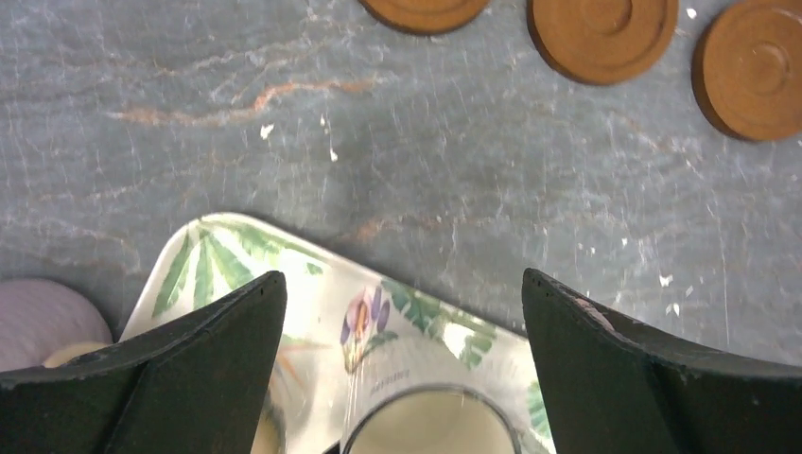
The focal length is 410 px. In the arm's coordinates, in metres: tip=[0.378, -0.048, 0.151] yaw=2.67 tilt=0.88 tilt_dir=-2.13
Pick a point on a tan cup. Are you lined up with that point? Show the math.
Tan cup: at (422, 411)
Where the gripper would land if lowered straight down: (383, 253)
Offset right in the picture ≈ 0.013 m
Offset up in the picture ≈ -0.069 m
Picture right, in the arm's axes = (cos(yaw), sin(yaw)) = (cos(2.67), sin(2.67)) = (-0.891, 0.454)
Picture up, in the arm's axes = (-sin(yaw), cos(yaw)) = (-0.454, -0.891)
Move = offset right × picture right + offset up × picture up = 0.013 × (-0.891, 0.454) + (-0.069) × (-0.454, -0.891) = (0.020, 0.067) m
Target = tip + move = (0.378, -0.048) + (0.020, 0.067) = (0.398, 0.019) m
Length of the move = √(0.020² + 0.067²) = 0.070 m
Lined up (within 0.02 m)? 0.070 ≥ 0.02, so no
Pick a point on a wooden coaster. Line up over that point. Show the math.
Wooden coaster: at (602, 38)
Where the gripper would land if lowered straight down: (383, 253)
Offset right in the picture ≈ 0.157 m
Offset up in the picture ≈ 0.152 m
Picture right, in the arm's axes = (cos(yaw), sin(yaw)) = (cos(2.67), sin(2.67)) = (-0.891, 0.454)
Picture up, in the arm's axes = (-sin(yaw), cos(yaw)) = (-0.454, -0.891)
Move = offset right × picture right + offset up × picture up = 0.157 × (-0.891, 0.454) + 0.152 × (-0.454, -0.891) = (-0.209, -0.064) m
Target = tip + move = (0.378, -0.048) + (-0.209, -0.064) = (0.169, -0.112) m
Length of the move = √((-0.209)² + (-0.064)²) = 0.219 m
Already lined up (within 0.02 m)? 0.219 ≥ 0.02, so no
